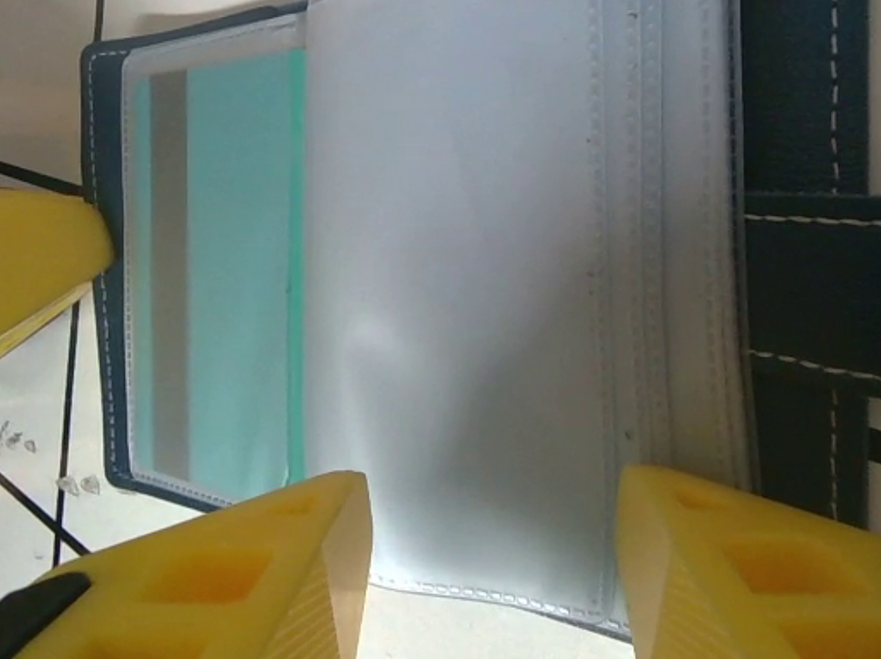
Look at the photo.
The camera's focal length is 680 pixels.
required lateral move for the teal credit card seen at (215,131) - left
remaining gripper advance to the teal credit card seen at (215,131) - 6 cm
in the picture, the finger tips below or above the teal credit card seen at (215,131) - below
